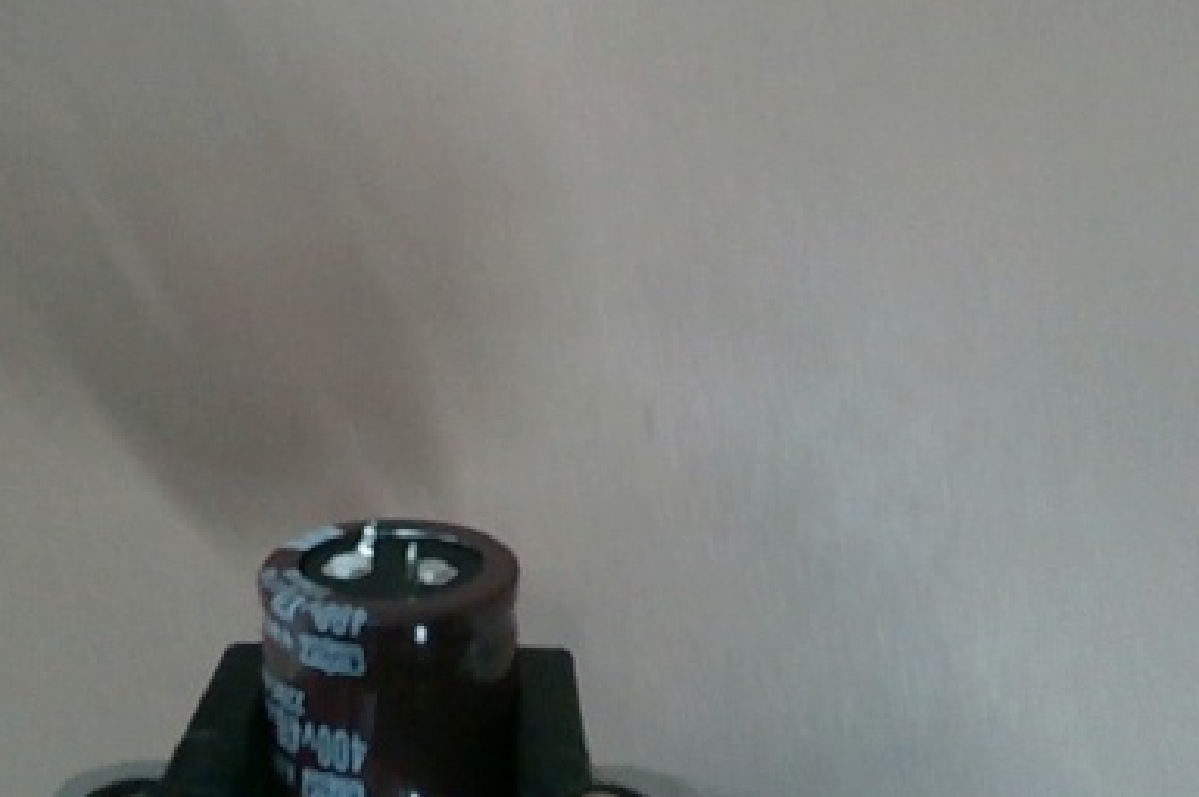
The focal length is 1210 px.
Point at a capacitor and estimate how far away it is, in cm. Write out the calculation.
Location: (387, 630)
Endpoints: (272, 753), (512, 753)
Apparent span = 512 - 272 = 240 px
Real span ≈ 2.7 cm
Depth = focal length * real span / apparent span = 1210 * 2.7 / 240 = 13.6 cm
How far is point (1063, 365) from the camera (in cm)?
19.5
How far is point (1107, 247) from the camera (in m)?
0.191
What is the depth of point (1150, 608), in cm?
20.5
